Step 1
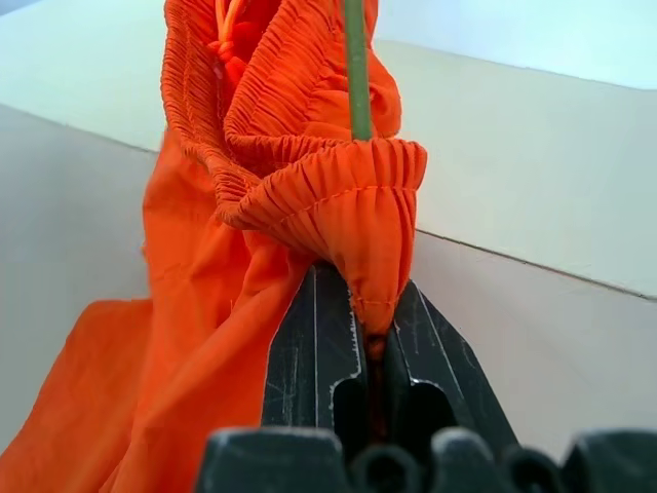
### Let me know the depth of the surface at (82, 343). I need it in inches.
about 8.9 inches

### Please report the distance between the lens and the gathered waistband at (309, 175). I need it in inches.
about 2.7 inches

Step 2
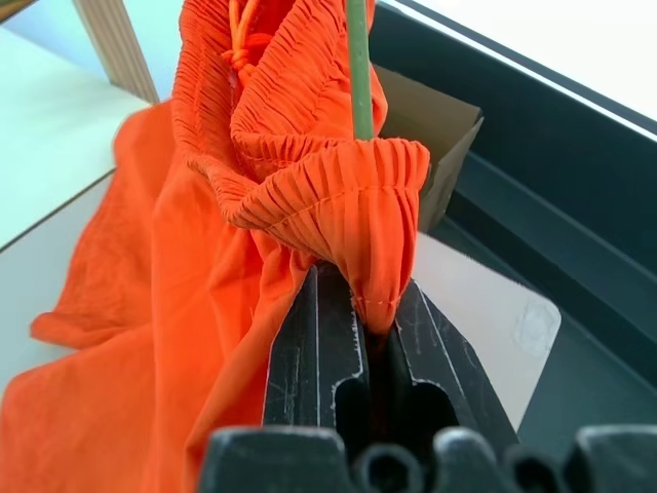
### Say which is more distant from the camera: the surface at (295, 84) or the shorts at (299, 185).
the surface at (295, 84)

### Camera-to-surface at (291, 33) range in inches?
about 4.6 inches

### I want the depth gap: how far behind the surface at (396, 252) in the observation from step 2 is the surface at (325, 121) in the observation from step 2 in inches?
about 2.0 inches

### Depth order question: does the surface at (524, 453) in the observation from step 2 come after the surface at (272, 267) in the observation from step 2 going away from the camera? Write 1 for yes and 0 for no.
0

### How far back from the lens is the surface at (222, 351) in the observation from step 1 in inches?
about 3.8 inches

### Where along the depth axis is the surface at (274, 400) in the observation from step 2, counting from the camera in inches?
about 2.3 inches

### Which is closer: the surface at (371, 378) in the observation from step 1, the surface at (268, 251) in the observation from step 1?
the surface at (371, 378) in the observation from step 1

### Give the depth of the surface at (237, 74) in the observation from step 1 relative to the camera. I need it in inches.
about 5.2 inches

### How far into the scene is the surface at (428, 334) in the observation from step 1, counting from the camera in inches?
about 2.6 inches

